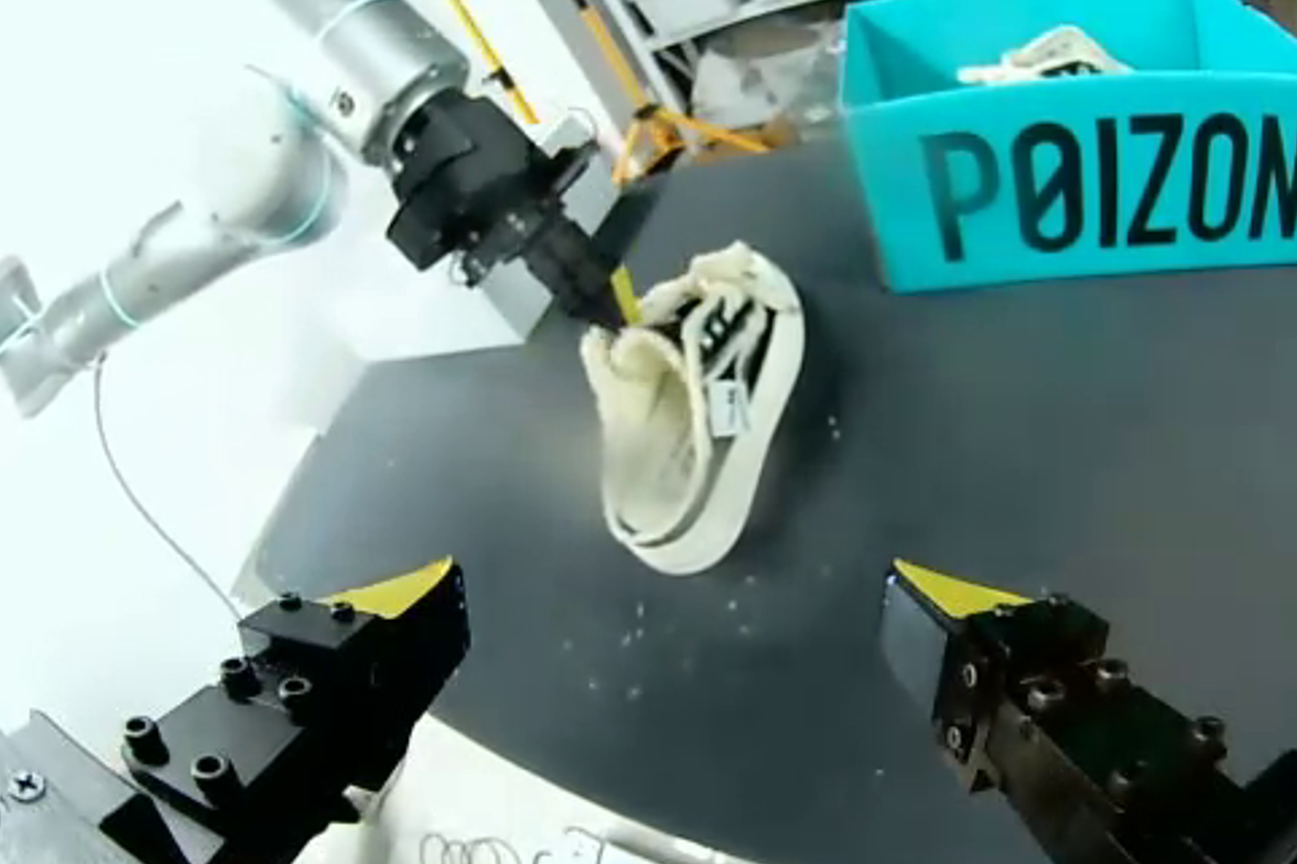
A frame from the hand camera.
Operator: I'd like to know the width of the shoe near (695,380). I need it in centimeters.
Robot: 11.8 centimeters
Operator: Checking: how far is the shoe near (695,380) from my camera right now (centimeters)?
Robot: 33.4 centimeters
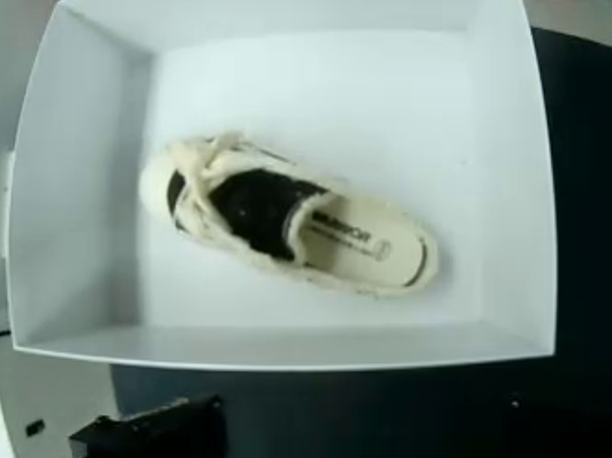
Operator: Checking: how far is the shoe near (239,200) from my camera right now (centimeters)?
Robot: 28.2 centimeters
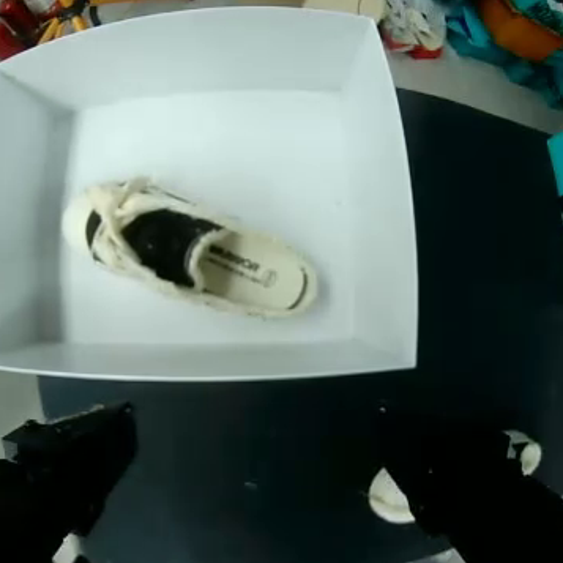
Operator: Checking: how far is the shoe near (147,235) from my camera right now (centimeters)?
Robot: 28.2 centimeters
